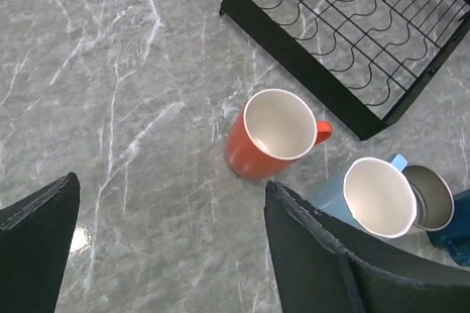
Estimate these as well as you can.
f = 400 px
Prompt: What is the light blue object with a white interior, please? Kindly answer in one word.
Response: Mug

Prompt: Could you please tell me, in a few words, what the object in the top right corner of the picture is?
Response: A black wire rack

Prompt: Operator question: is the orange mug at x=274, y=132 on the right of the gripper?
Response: Yep

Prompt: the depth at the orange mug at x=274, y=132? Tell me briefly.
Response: Maybe 0.482 m.

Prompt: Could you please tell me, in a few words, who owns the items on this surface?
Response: Sorry, the photo can't show that.

